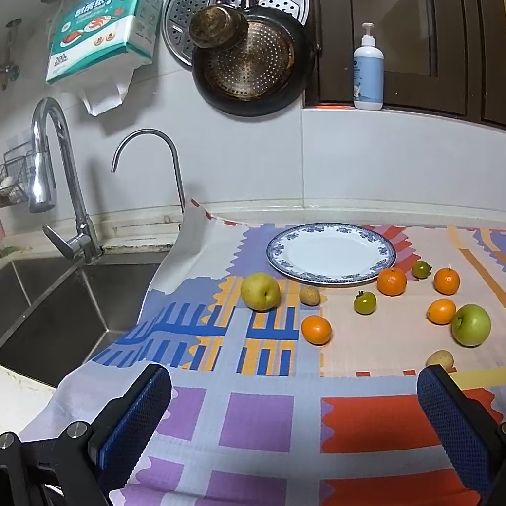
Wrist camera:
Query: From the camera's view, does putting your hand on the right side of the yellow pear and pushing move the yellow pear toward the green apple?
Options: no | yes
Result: no
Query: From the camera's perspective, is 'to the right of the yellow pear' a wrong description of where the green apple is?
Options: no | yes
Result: no
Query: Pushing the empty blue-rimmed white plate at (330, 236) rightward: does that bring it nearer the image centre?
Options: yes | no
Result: no
